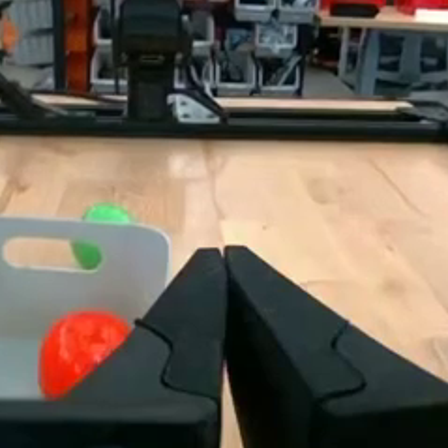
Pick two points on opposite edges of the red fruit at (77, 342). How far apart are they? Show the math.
True size: about 4.5 cm
Opposite edges: (40, 376), (110, 314)
Size in pixels = sqrt((110 - 40)^2 + (376 - 314)^2) = 94 px
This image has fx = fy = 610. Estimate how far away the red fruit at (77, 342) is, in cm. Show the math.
Distance = focal length * true size / size in pixels = 610 * 4.5 / 94 = 29.2 cm
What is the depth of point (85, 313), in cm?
31.4
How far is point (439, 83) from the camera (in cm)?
293.0
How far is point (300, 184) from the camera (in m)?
0.592
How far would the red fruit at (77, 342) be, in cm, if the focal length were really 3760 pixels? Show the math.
Distance = focal length * true size / size in pixels = 3760 * 4.5 / 94 = 180.0 cm
